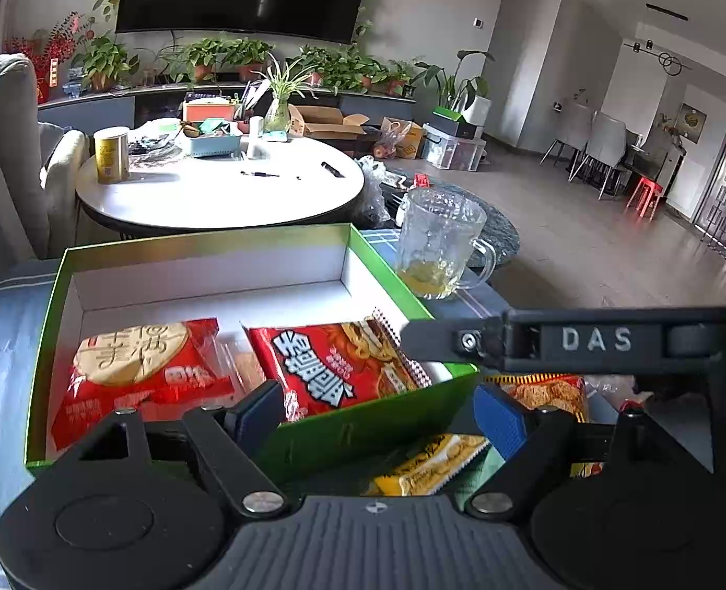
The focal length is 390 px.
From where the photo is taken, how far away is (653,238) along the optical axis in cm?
308.6

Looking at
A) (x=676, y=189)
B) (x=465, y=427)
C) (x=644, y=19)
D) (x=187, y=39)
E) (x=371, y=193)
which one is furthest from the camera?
(x=676, y=189)

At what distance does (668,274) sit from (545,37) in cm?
279.3

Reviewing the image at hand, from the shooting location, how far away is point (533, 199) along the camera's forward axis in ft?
9.265

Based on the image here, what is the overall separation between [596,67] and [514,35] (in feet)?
4.843

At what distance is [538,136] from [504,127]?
17.55 inches

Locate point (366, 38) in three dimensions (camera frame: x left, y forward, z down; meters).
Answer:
(-0.016, 2.429, -1.873)

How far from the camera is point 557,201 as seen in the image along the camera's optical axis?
2.952 metres

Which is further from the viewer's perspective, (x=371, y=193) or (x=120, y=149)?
(x=371, y=193)

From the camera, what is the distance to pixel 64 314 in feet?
0.784

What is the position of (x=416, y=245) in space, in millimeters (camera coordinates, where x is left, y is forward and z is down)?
(-54, 393, -50)

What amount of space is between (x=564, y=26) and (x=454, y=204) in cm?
453.4

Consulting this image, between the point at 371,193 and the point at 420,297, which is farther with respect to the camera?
the point at 371,193

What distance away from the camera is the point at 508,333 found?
10.8cm

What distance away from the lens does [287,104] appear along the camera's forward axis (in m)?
1.161

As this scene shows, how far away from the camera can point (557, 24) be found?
3.112 m

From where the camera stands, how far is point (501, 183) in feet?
9.555

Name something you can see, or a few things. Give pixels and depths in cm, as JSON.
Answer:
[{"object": "red biscuit packet", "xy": [137, 370], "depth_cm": 20.2}, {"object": "yellow packet", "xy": [429, 462], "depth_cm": 21.4}, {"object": "red noodle packet", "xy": [335, 370], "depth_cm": 24.3}, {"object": "green box", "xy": [366, 433], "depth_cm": 22.6}, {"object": "round white table", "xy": [220, 192], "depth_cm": 77.1}]
